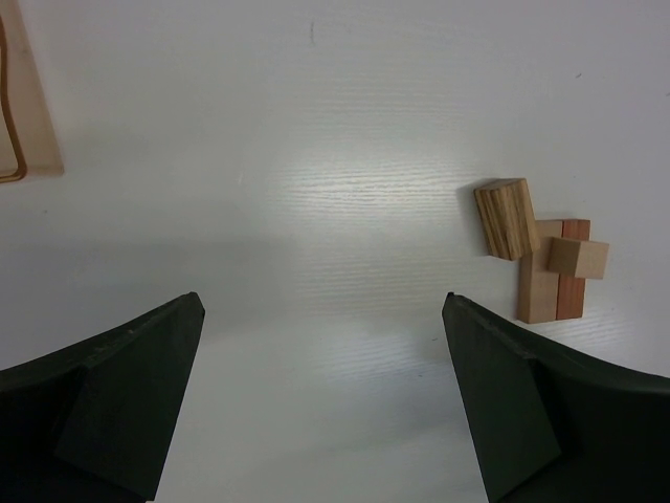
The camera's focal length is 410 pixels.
Prompt: What's the range from the camera to the spot at (319, 413)?
Response: I'd estimate 33.2 centimeters.

Prompt: Pick the nearer of the spot at (590, 371) and the spot at (367, 329).
Response: The spot at (590, 371), I think.

Prompt: What's the camera's distance to the spot at (326, 93)?
Response: Depth: 29.4 centimeters.

Prompt: Is it the spot at (312, 432) or the spot at (644, 232) that's farther from the camera?
Response: the spot at (644, 232)

Prompt: the depth at the spot at (110, 72)?
Response: Around 25.7 centimeters.

